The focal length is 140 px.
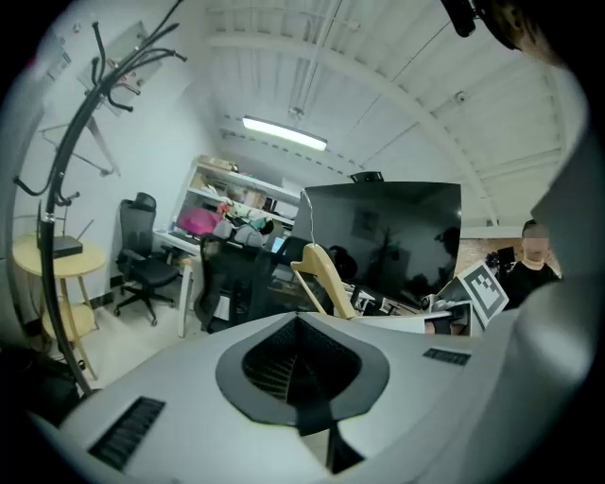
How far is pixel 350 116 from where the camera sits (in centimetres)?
150.3

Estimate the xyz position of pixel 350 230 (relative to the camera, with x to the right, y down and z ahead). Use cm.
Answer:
(34.4, -4.0, 92.9)

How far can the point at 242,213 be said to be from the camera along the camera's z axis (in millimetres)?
718

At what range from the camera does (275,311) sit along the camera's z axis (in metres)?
0.716

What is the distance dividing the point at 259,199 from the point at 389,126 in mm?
2247

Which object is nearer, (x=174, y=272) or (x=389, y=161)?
(x=174, y=272)

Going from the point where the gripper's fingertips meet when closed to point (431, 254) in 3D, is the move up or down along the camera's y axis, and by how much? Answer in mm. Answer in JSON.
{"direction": "down", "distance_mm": 42}

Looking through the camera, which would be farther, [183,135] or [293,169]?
[293,169]

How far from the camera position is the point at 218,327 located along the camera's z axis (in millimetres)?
773

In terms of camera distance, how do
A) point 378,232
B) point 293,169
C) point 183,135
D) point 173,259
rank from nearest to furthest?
point 378,232, point 183,135, point 173,259, point 293,169

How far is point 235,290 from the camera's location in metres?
0.860

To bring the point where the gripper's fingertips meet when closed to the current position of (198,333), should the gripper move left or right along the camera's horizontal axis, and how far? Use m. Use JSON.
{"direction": "left", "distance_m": 0.990}

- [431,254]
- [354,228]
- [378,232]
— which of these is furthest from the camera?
[354,228]

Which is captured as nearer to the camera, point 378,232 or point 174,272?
point 378,232

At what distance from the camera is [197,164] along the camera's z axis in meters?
1.784

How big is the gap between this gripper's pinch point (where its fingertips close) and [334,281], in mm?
52

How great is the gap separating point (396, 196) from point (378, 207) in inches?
5.20

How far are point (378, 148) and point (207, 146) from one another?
286.1 cm

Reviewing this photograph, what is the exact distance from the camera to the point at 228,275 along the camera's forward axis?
2.819ft

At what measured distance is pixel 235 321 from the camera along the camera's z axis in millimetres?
817

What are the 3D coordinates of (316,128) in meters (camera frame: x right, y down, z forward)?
(0.262, -1.687, 1.897)

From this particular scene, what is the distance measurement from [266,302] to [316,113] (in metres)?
2.302

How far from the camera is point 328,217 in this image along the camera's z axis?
1087mm

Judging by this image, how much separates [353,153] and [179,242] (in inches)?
113.70

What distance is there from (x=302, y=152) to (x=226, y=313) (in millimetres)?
2905

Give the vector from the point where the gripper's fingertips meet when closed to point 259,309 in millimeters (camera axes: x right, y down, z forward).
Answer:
(-222, 342, 585)

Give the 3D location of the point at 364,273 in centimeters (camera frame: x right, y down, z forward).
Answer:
(39.1, 22.7, 79.5)
